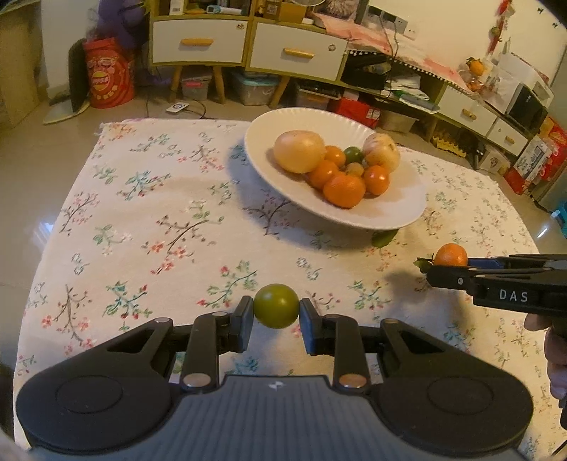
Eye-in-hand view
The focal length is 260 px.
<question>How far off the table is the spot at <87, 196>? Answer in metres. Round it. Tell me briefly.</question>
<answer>Relative to the table, the height of the spot at <87, 196> is 0.00 m.</answer>
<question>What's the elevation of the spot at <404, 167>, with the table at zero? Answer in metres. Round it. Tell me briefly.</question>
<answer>Measured up from the table, the spot at <404, 167> is at 0.04 m.</answer>
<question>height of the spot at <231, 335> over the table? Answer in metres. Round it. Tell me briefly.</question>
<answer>Relative to the table, the height of the spot at <231, 335> is 0.08 m.</answer>
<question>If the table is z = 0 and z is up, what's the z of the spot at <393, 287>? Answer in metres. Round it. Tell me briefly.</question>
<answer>Measured up from the table, the spot at <393, 287> is at 0.00 m.</answer>
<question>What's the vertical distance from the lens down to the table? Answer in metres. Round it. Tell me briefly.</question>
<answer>The lens's height over the table is 0.18 m.</answer>
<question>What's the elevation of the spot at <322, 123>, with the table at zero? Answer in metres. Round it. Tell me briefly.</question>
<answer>Measured up from the table, the spot at <322, 123> is at 0.03 m.</answer>
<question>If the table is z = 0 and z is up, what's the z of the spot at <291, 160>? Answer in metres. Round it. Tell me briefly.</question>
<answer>Measured up from the table, the spot at <291, 160> is at 0.04 m.</answer>
